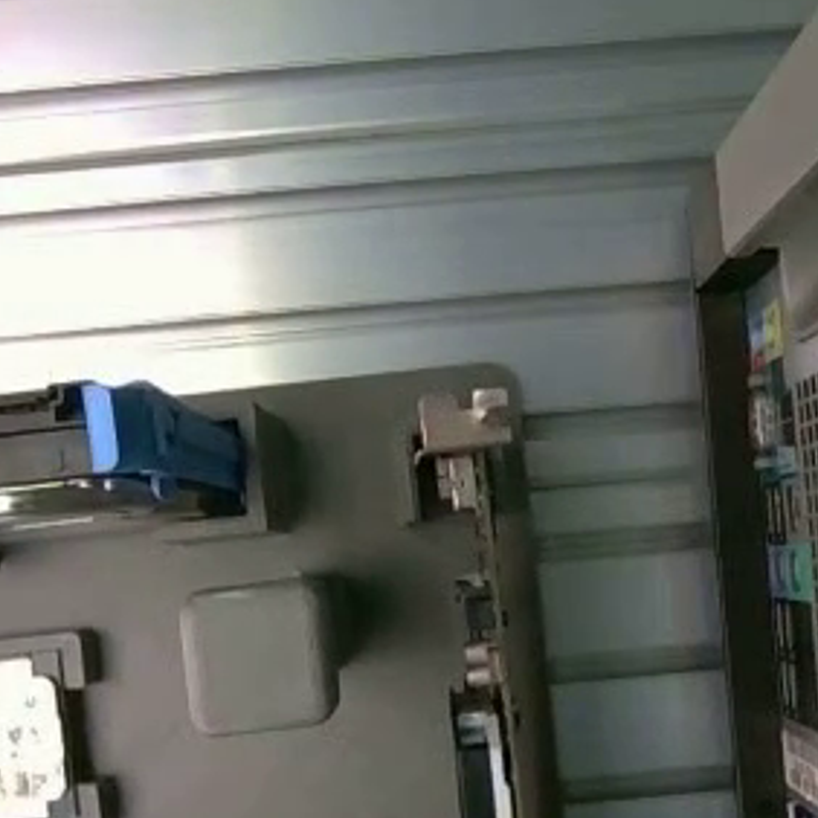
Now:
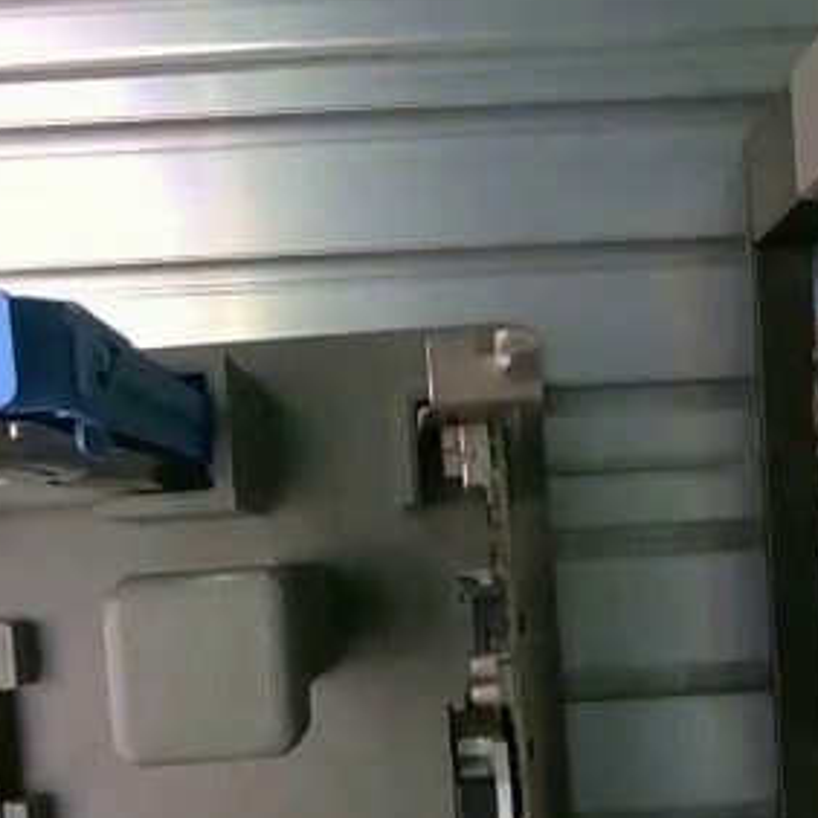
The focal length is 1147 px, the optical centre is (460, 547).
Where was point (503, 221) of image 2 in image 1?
[483, 275]
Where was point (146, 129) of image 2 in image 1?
[175, 206]
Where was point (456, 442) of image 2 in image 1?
[447, 471]
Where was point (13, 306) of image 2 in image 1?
[112, 394]
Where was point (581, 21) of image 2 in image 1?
[544, 101]
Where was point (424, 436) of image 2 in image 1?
[422, 465]
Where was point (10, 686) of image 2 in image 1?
[79, 685]
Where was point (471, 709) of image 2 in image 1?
[468, 689]
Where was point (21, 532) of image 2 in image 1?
[83, 554]
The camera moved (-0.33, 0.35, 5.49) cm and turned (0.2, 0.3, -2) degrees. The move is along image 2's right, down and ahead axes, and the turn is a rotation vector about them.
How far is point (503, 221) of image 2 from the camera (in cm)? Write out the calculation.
In image 1: (483, 275)
Lens distortion: small
Without the rotation = (483, 275) rotated by (-0.2, -0.3, 2) degrees = (486, 280)
Parallax in y = 280 - 221 = 59 px
Pixels from centre = 280 - 547 = -267 px
Depth = (focal length * move down - pixels from centre * move ahead) / parallax = (1147 * 0.35 - (-267) * 5.49) / 59 = (401.45 - (-1465.83)) / 59 = 1867.28 / 59 = 31.6 cm
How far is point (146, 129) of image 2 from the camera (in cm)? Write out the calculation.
In image 1: (175, 206)
Lens distortion: small
Without the rotation = (175, 206) rotated by (-0.2, -0.3, 2) degrees = (181, 200)
Parallax in y = 200 - 129 = 71 px
Pixels from centre = 200 - 547 = -347 px
Depth = (focal length * move down - pixels from centre * move ahead) / parallax = (1147 * 0.35 - (-347) * 5.49) / 71 = (401.45 - (-1905.03)) / 71 = 2306.48 / 71 = 32.5 cm
